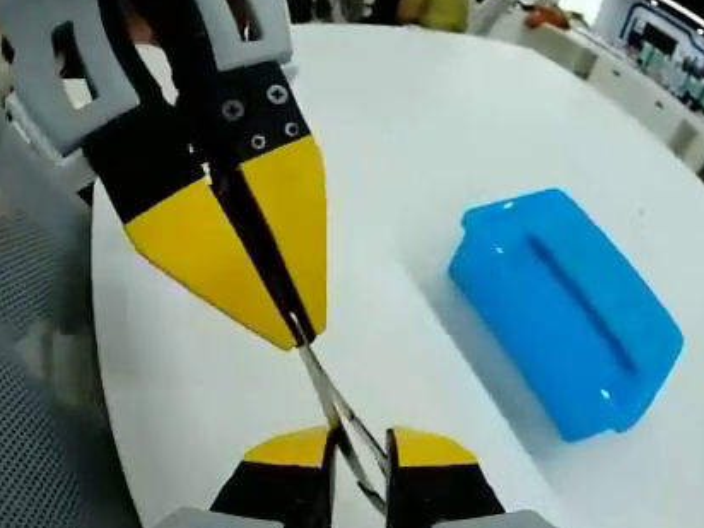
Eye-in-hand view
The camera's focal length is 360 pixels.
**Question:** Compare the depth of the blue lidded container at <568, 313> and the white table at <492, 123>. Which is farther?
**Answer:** The white table

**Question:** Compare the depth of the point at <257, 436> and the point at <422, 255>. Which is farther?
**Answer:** The point at <422, 255>

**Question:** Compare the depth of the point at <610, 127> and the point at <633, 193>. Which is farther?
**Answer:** The point at <610, 127>

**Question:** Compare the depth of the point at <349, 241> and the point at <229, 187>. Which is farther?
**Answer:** The point at <349, 241>

